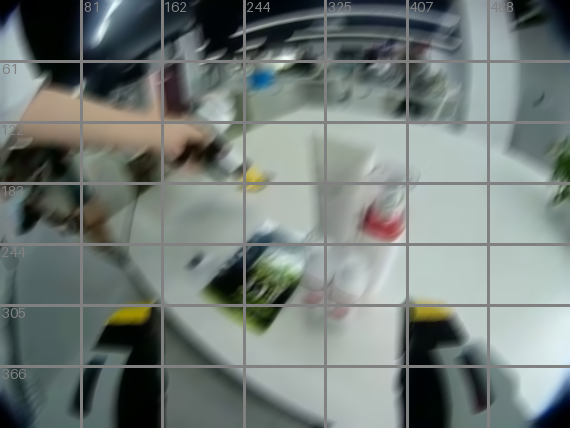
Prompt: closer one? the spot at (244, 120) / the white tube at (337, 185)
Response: The nearer one is the white tube at (337, 185).

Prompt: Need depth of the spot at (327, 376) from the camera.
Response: It's roughly 17.4 cm from the lens.

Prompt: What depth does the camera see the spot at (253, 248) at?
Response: Looks like 33.2 cm.

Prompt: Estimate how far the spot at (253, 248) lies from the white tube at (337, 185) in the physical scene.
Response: 19.8 cm or so.

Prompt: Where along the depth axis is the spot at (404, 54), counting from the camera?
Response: 261.9 cm from the camera.

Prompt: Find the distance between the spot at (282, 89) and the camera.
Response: That's 235.5 cm.

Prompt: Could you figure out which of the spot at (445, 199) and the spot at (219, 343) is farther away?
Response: That would be the spot at (445, 199).

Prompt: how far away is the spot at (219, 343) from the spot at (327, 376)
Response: Around 13.1 cm, point to point.

